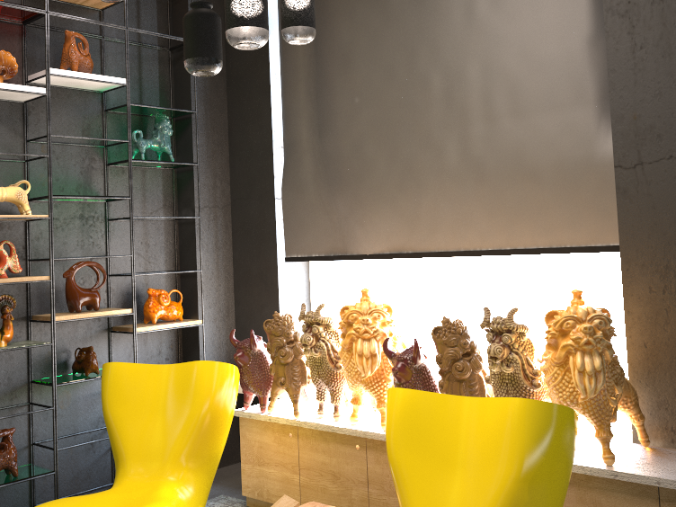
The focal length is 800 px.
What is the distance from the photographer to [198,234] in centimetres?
514

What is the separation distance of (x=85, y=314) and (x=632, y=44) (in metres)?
3.14

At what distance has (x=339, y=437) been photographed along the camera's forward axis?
12.8ft

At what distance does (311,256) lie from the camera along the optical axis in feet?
15.9

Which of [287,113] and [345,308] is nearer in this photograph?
[345,308]

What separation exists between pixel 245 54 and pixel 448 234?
78.3 inches

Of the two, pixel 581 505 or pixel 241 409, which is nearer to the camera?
pixel 581 505

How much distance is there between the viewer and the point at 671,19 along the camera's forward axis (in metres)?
3.10

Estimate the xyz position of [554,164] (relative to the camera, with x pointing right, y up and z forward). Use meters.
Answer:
(1.02, 0.42, 3.71)

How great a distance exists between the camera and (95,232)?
4810 millimetres

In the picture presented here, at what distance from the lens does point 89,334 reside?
4.77 meters

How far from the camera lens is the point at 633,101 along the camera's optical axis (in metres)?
3.23

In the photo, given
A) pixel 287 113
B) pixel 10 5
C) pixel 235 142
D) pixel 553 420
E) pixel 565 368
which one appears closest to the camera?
pixel 553 420

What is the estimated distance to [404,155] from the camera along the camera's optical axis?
14.2 feet

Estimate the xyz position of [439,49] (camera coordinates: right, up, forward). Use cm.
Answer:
(54, 108, 414)

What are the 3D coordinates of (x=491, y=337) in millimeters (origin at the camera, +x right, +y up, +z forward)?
(620, -338, 3240)

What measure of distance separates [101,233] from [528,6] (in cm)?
280

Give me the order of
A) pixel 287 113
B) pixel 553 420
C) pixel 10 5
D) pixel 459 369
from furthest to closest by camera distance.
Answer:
pixel 287 113 > pixel 10 5 > pixel 459 369 > pixel 553 420

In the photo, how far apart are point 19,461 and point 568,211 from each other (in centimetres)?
320

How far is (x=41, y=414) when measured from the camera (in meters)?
4.56

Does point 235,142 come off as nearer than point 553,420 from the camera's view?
No

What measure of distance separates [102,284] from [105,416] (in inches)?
43.3

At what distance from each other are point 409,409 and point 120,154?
2972 millimetres
